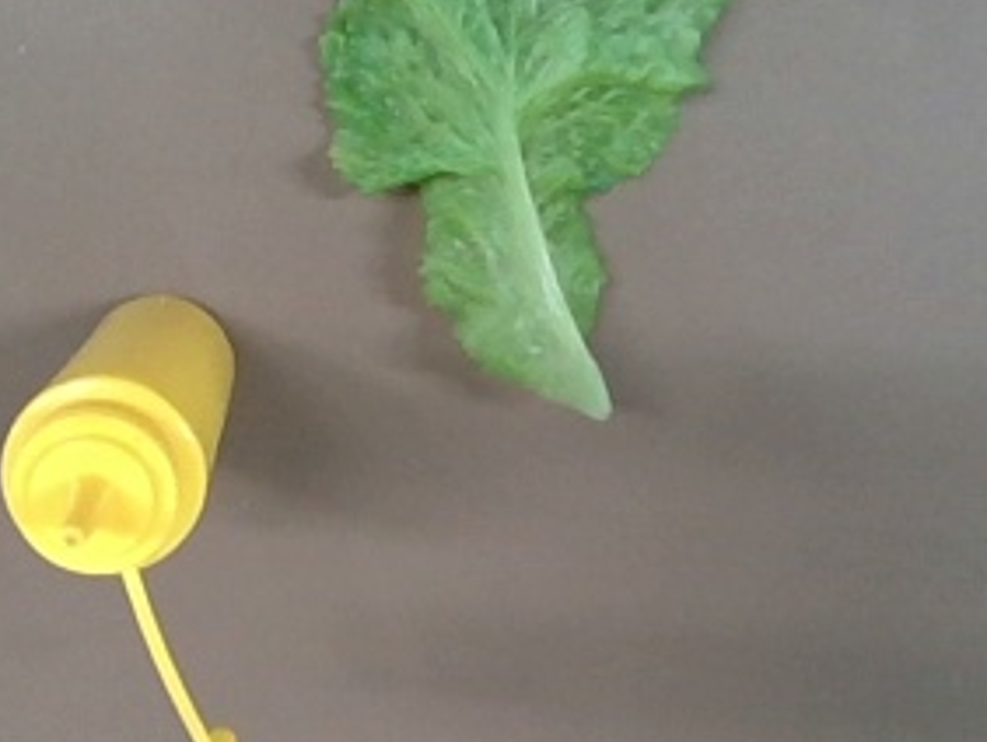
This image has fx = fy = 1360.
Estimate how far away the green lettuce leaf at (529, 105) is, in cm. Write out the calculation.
Physical span ≈ 10.9 cm
Endpoints: (323, 44), (662, 145)
Span in pixels = sqrt((662 - 323)^2 + (145 - 44)^2) = 354 px
Depth = focal length * physical span / span in pixels = 1360 * 10.9 / 354 = 41.9 cm
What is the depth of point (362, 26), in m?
0.407
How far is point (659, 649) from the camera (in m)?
0.474
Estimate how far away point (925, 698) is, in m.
0.478
